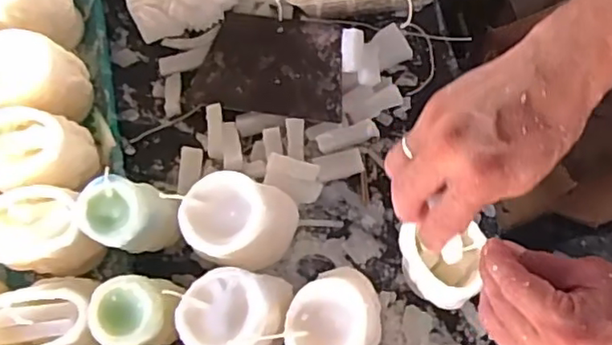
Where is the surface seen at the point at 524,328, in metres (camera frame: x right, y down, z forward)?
(0.127, 0.091, 0.348)

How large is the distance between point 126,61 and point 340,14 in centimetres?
21.3

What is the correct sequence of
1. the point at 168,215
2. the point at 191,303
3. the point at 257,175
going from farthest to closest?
1. the point at 257,175
2. the point at 168,215
3. the point at 191,303

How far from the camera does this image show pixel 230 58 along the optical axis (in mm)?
580

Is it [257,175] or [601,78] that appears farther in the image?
[257,175]

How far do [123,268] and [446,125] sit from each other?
34.3 centimetres

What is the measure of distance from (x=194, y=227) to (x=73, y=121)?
0.181 metres

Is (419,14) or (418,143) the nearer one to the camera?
(418,143)

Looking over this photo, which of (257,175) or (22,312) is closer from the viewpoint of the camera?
(22,312)

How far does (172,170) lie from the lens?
1.897ft

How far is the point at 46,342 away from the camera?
0.457 m

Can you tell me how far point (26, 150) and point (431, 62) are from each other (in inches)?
14.27

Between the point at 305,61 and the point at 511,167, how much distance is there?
27.6cm

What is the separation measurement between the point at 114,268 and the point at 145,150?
0.109m

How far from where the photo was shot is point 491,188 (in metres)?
0.337

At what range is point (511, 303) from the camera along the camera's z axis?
35.8 centimetres

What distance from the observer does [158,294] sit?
454mm

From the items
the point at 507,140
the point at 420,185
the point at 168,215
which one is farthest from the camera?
the point at 168,215

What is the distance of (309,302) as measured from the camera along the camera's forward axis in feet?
1.433

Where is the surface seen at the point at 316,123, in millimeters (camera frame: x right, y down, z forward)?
(10, -45, 552)

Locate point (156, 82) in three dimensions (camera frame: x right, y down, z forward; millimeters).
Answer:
(-142, -87, 592)

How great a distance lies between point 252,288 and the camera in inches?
17.34

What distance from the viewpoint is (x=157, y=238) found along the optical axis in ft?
1.711
